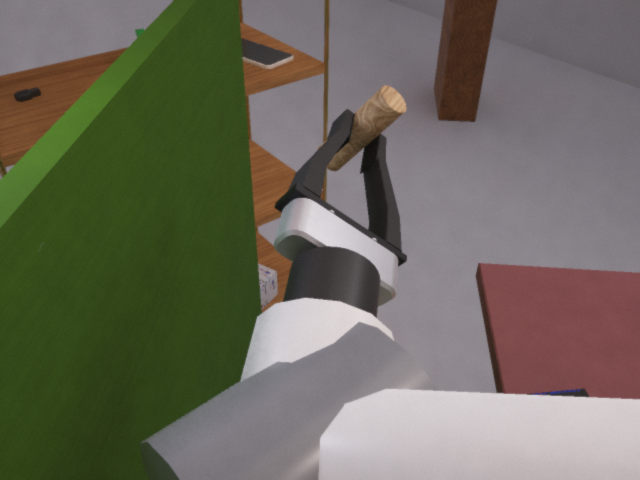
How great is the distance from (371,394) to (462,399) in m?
0.040

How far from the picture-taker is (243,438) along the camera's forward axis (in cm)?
23.0

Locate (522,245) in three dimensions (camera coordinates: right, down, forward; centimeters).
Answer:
(71.2, 1.9, 208.6)

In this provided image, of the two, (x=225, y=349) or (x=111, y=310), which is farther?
(x=225, y=349)

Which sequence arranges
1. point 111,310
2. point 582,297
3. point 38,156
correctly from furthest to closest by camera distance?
point 582,297 → point 111,310 → point 38,156

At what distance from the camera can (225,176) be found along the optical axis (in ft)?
2.224

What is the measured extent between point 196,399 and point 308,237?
342 mm

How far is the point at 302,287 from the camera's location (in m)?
0.315

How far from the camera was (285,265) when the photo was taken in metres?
1.526

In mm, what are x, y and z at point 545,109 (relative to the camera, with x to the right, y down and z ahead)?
(1122, -650, 2952)

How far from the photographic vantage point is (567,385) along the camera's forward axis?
70.3 centimetres

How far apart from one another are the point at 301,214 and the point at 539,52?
3.651 metres

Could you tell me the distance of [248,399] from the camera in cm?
24.8

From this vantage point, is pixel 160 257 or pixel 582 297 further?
pixel 582 297

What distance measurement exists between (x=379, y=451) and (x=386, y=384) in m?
0.039

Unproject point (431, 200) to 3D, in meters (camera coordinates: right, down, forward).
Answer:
(0.433, -0.154, 2.306)

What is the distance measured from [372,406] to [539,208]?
2.198 m

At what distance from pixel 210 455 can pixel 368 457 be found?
0.059 m

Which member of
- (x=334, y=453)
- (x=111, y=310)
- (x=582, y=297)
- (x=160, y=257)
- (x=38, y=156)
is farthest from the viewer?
(x=582, y=297)

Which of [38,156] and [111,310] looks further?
[111,310]

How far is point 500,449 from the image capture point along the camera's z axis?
19.6 cm

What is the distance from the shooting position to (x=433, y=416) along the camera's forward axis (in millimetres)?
219

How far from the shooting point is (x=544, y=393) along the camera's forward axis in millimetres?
662
